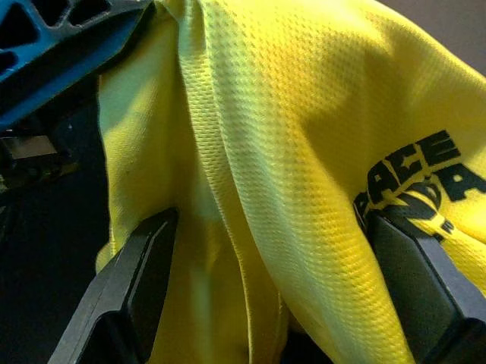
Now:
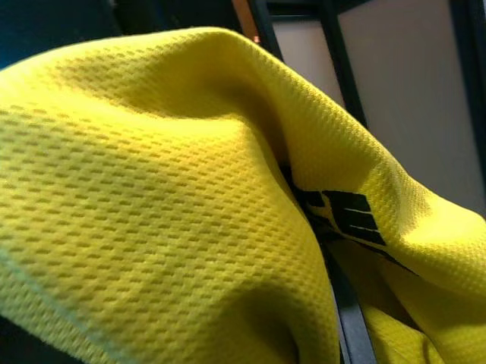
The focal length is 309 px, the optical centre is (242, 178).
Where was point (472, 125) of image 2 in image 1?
out of view
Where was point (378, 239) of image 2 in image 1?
on the gripper
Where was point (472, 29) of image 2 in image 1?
out of view
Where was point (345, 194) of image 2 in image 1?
on the gripper
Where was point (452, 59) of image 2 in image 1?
out of view
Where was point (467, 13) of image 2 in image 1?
out of view
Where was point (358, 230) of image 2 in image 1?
on the gripper
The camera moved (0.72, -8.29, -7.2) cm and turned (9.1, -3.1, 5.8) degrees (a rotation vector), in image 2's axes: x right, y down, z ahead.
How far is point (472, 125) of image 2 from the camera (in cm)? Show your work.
Match in image 1: out of view, so can't triangulate
Depth by eye ~ 78.3 cm
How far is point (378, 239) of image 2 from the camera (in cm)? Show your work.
Match in image 1: it moves with the camera, so can't triangulate
Depth by eye ~ 7.1 cm
